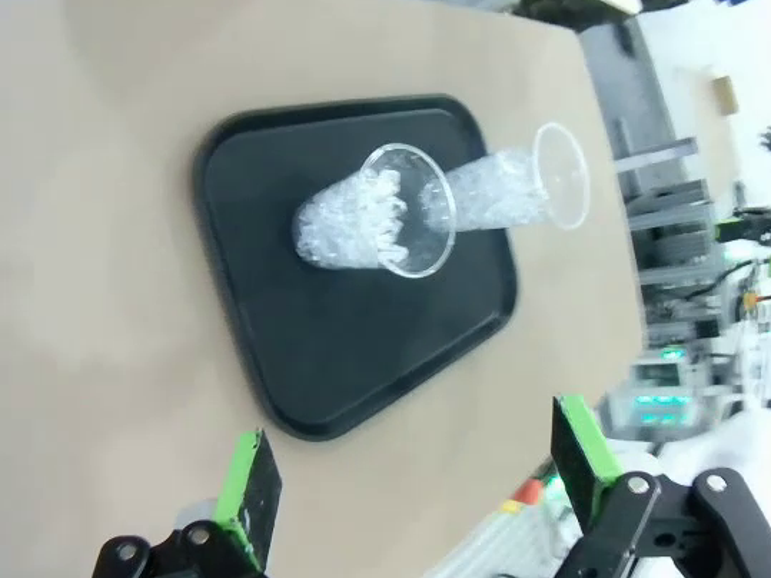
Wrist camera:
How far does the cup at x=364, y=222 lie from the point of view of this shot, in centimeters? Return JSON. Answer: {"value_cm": 33.5}
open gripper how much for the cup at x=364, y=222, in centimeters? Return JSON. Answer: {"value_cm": 11.2}
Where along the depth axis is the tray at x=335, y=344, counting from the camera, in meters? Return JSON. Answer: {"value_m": 0.425}
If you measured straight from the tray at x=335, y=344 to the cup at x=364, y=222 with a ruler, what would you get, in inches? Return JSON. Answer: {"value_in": 5.2}
